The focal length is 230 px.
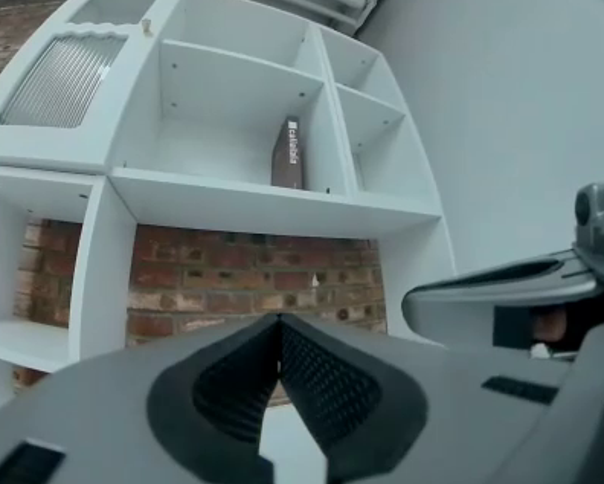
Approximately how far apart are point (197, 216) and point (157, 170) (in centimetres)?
21.2

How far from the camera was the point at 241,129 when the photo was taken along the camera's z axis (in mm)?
609

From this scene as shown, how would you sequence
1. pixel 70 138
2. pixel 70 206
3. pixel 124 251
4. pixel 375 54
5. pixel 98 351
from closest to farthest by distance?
pixel 70 138 → pixel 98 351 → pixel 70 206 → pixel 124 251 → pixel 375 54

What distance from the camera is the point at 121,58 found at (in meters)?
0.243

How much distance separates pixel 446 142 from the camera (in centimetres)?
83.2

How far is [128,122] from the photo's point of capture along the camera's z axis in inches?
10.61

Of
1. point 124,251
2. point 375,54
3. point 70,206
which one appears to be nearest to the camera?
point 70,206

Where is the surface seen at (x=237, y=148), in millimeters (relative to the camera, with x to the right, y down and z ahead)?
(-182, -262, 597)

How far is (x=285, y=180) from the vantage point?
47.0 centimetres

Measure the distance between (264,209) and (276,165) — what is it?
0.204m

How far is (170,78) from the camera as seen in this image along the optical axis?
39.2 centimetres

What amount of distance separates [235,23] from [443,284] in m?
0.827

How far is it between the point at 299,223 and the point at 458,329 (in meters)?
0.414

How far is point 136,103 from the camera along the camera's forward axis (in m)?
0.281

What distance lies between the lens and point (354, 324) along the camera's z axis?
725 millimetres

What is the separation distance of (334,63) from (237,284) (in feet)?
2.681

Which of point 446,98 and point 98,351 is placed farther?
point 446,98

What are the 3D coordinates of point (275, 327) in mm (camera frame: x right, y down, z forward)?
(-12, 41, 110)

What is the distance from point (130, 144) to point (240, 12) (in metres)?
0.558

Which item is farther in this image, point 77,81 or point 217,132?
point 217,132

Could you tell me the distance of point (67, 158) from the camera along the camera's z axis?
7.78 inches

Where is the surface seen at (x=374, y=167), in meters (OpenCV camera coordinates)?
(0.247, -0.243, 0.733)

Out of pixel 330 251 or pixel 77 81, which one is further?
pixel 330 251
